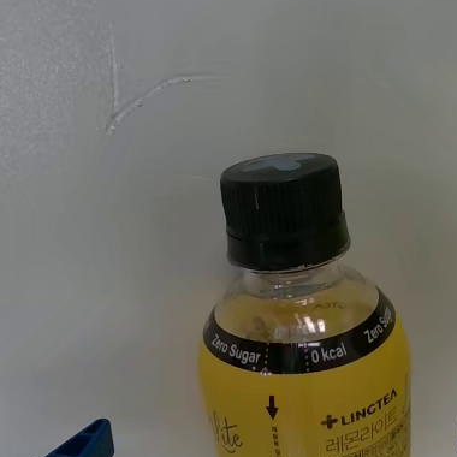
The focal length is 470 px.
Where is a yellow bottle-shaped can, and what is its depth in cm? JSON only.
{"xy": [308, 446], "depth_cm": 11.9}
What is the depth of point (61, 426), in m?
0.166
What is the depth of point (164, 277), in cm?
15.4
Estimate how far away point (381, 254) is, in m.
0.176
